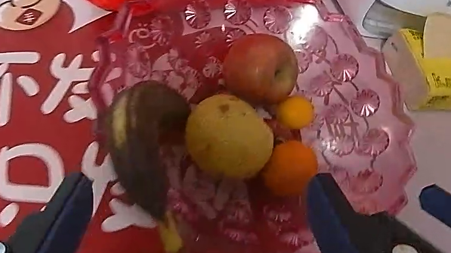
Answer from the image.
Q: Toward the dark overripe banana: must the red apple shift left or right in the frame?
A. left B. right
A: A.
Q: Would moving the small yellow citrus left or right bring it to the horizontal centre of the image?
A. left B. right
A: A.
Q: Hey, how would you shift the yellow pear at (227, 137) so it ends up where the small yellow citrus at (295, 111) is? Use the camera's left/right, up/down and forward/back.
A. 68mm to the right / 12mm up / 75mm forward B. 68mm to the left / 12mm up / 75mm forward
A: A.
